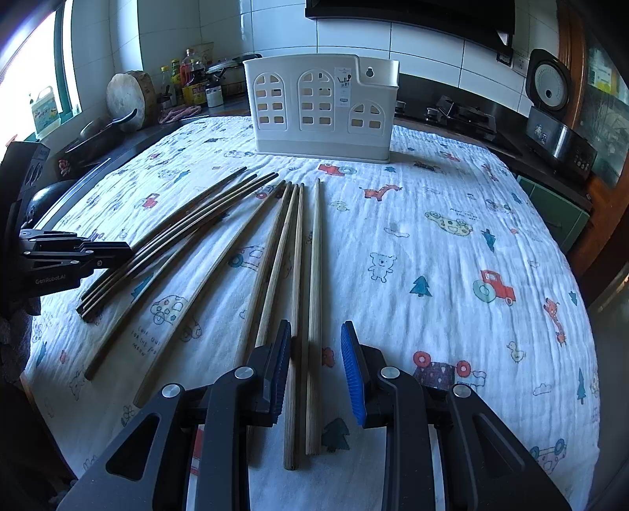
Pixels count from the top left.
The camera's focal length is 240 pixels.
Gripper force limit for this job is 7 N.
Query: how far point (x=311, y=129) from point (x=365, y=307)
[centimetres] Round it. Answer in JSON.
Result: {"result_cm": 24}
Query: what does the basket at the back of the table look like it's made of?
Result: Plastic, by the look of it
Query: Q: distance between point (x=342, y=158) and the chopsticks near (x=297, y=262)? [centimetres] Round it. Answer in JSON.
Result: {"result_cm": 19}
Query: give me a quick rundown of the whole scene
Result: A kitchen table is covered with a white cloth printed with little cars, trees and animals, and a bunch of thin sticks lies loosely on it with a pale basket behind. Black gripper jaws reach in from the bottom and left edges. Behind the table there's a dark counter with bottles, a pan and a stove against a tiled wall.
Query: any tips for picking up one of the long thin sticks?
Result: Close the jaws gently across the middle of a single stick so it stays balanced and doesn't roll its neighbours.
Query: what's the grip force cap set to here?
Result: 7 N
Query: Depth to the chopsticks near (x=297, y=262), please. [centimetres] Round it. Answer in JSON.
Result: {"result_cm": 17}
